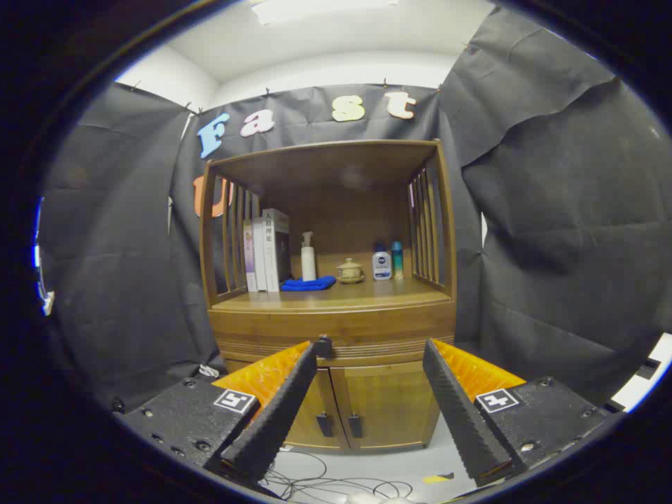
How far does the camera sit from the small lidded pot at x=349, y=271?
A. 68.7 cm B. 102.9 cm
A
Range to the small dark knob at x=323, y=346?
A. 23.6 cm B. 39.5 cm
B
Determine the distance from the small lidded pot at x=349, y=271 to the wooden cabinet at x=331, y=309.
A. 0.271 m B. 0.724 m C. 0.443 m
A
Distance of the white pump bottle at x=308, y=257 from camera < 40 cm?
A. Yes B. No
B
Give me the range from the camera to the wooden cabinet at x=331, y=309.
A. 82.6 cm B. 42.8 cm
B
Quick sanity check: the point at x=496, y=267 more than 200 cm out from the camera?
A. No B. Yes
A
